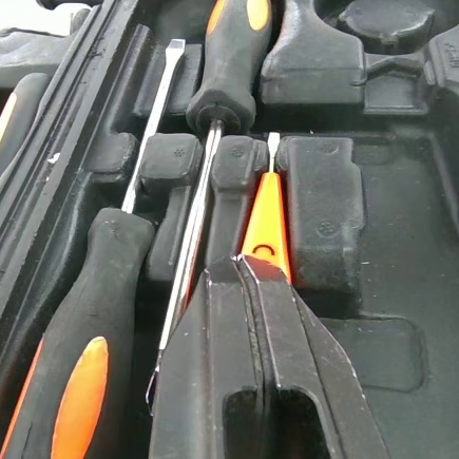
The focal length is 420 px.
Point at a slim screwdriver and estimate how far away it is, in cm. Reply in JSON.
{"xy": [61, 438], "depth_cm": 8.2}
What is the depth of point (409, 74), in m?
0.141
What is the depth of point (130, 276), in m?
0.107
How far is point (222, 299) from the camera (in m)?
0.073
